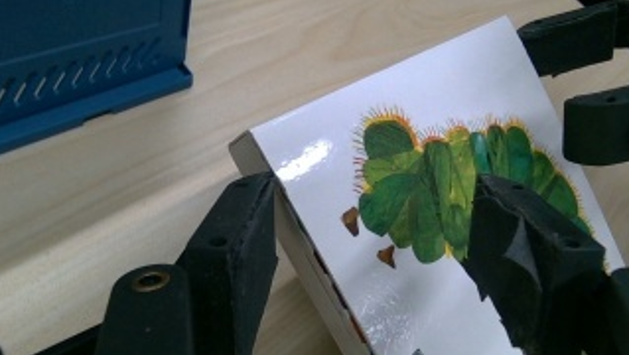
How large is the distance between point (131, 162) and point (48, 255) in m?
0.04

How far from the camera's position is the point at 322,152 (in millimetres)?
98

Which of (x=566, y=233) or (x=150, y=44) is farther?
(x=150, y=44)

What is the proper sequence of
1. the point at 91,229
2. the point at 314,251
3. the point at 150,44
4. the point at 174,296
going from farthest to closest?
1. the point at 150,44
2. the point at 91,229
3. the point at 314,251
4. the point at 174,296

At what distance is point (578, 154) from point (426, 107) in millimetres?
53

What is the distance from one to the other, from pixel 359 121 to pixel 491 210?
1.80 inches

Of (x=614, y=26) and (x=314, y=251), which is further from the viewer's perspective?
(x=614, y=26)

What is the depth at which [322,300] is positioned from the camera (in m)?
0.11

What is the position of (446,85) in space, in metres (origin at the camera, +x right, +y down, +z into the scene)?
(0.044, -0.030, 0.139)

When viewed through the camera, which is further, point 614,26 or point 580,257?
point 614,26

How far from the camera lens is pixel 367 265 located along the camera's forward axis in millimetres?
109

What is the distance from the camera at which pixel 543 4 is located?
358 millimetres

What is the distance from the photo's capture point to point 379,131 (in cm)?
12.1

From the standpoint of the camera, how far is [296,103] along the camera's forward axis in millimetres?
212

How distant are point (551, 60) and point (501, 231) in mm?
129

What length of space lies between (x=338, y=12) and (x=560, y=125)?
0.15 metres

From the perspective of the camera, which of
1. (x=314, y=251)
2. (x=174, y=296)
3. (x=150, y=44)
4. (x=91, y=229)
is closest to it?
(x=174, y=296)

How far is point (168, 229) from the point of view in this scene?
0.16 meters

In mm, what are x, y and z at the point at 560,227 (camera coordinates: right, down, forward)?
(42, 9, 70)

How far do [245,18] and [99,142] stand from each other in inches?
4.14

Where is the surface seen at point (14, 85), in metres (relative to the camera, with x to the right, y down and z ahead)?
(-0.098, -0.030, 0.146)

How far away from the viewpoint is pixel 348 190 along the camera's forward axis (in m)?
0.11

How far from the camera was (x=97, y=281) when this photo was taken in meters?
0.14
